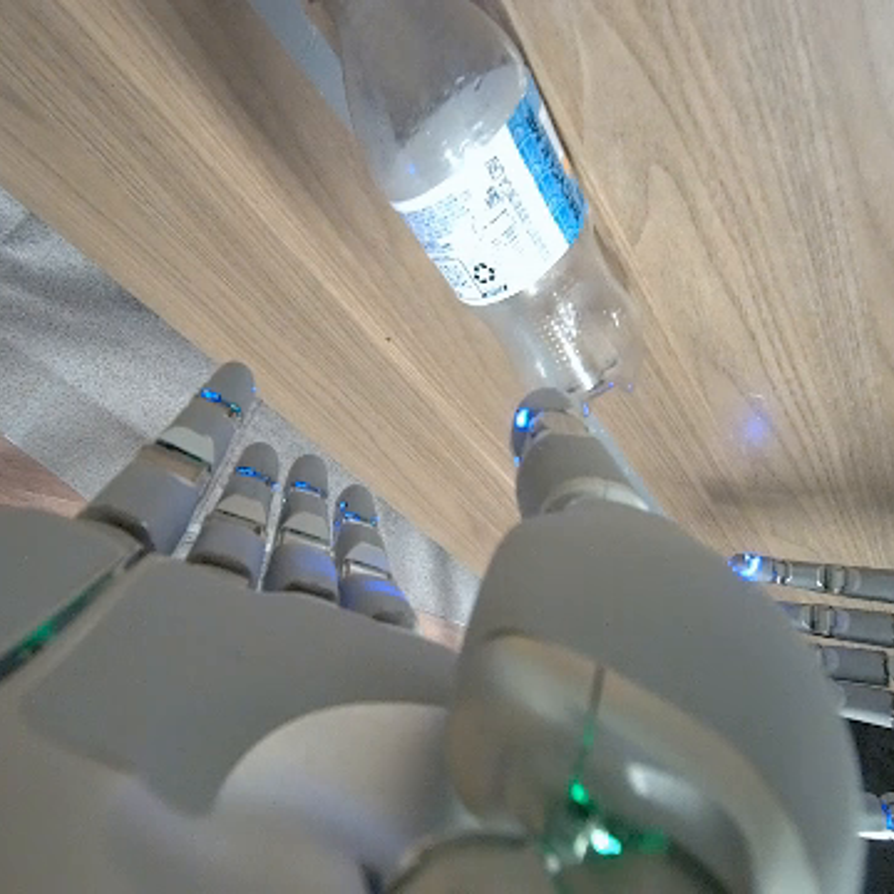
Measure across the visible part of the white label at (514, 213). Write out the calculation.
Physical size: about 5.0 cm
Edges: (468, 159), (555, 261)
Size in pixels = sqrt((555 - 468)^2 + (261 - 159)^2) = 134 px
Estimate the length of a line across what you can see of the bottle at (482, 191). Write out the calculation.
Physical size: about 6.1 cm
Edges: (410, 224), (564, 156)
Size in pixels = sqrt((564 - 410)^2 + (224 - 156)^2) = 168 px
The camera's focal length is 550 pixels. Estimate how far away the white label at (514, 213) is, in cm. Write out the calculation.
Distance = focal length * physical size / size in pixels = 550 * 5.0 / 134 = 20.5 cm
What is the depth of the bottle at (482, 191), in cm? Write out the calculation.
Distance = focal length * physical size / size in pixels = 550 * 6.1 / 168 = 20.0 cm
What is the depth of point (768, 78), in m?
0.193
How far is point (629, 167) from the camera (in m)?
0.233
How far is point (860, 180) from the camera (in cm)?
21.0
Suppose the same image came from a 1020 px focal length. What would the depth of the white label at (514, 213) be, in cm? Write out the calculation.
Distance = focal length * physical size / size in pixels = 1020 * 5.0 / 134 = 38.1 cm
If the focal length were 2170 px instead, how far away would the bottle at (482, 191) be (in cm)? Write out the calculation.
Distance = focal length * physical size / size in pixels = 2170 * 6.1 / 168 = 78.8 cm
